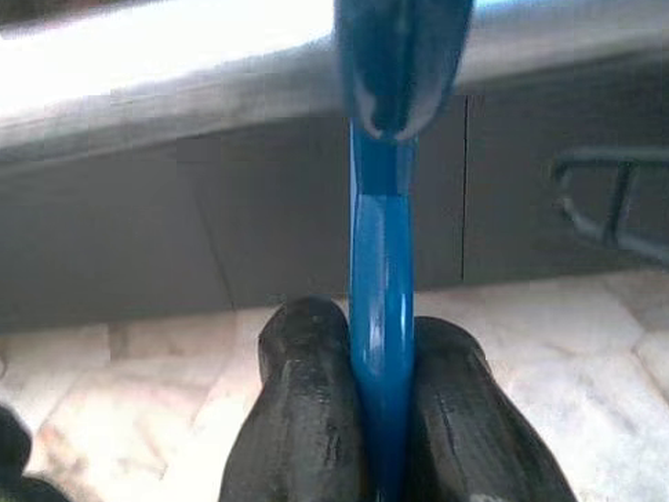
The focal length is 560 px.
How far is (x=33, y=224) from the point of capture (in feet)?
2.721

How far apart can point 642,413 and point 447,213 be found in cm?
50.0

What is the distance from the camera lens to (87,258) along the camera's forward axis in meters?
0.877

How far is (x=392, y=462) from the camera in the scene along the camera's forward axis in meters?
0.072

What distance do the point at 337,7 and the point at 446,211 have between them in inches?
30.82

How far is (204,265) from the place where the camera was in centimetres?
89.1

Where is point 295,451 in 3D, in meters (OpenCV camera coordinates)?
(-0.004, 0.022, 0.061)

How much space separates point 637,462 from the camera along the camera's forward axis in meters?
0.884

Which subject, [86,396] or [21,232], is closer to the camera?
[21,232]

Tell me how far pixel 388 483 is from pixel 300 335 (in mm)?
24

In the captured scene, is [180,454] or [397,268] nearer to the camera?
[397,268]

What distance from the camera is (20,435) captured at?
250 mm

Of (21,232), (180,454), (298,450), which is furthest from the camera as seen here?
(180,454)

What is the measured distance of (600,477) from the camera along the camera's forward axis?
87.4cm

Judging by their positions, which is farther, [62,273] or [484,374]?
[62,273]

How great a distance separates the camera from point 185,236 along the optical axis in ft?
2.805

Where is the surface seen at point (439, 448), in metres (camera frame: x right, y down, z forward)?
(0.012, 0.023, 0.064)

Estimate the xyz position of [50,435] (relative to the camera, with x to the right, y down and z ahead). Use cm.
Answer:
(-56.5, 36.7, 108.0)

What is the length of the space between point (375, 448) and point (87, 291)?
3.121ft

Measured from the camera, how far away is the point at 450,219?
2.727 ft

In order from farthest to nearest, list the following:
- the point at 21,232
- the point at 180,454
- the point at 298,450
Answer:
the point at 180,454, the point at 21,232, the point at 298,450

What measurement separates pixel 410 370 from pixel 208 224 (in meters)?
0.794
